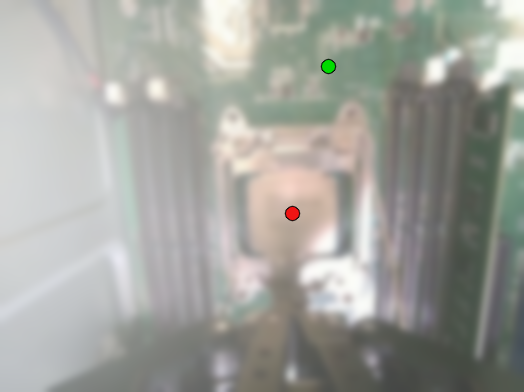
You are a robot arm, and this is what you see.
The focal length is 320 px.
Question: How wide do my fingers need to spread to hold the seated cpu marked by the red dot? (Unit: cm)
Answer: 4.4cm.

